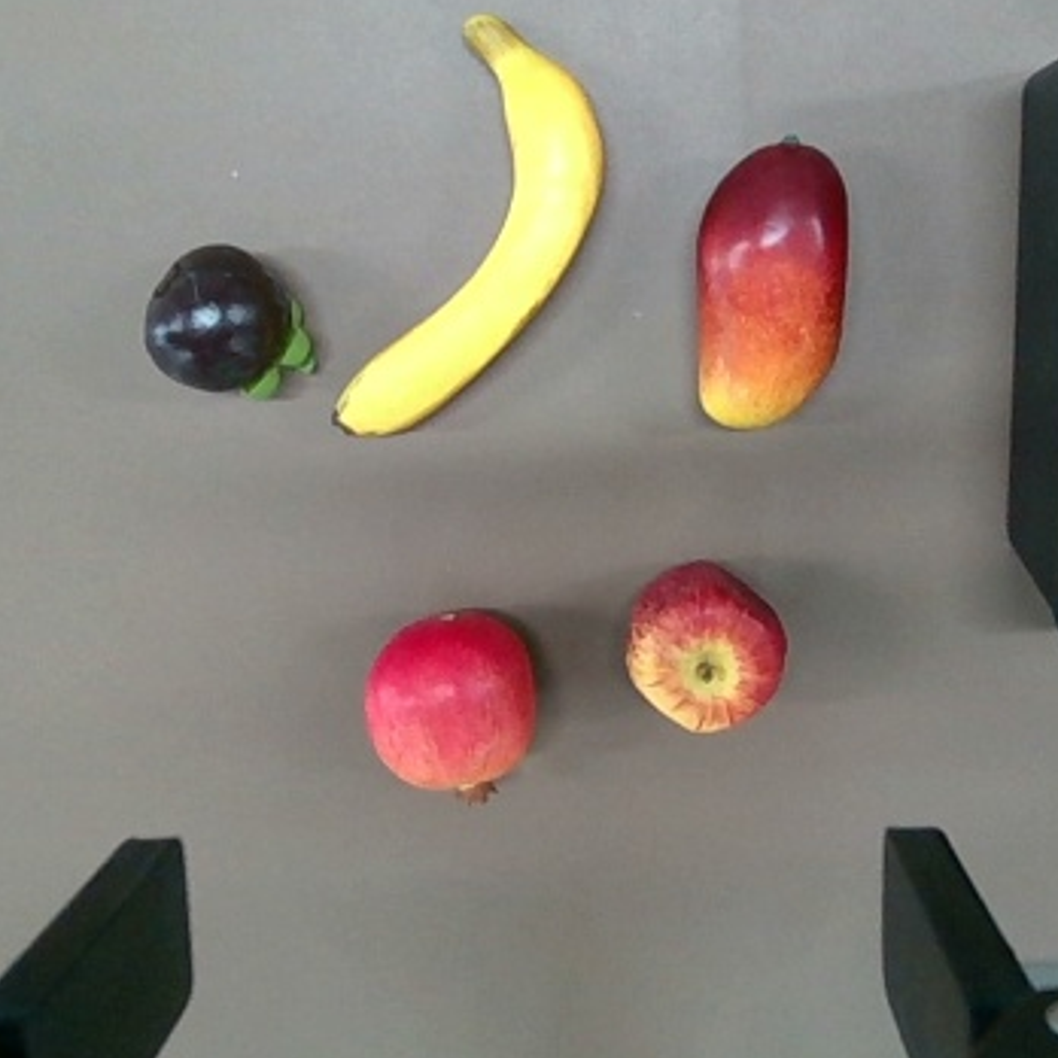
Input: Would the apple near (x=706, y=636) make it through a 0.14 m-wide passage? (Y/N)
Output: Y
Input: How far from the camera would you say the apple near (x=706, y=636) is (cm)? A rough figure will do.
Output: 50 cm
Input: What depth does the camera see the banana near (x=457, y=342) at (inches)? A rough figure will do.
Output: 20 in
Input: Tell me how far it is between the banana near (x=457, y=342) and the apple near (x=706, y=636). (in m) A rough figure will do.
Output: 0.16 m
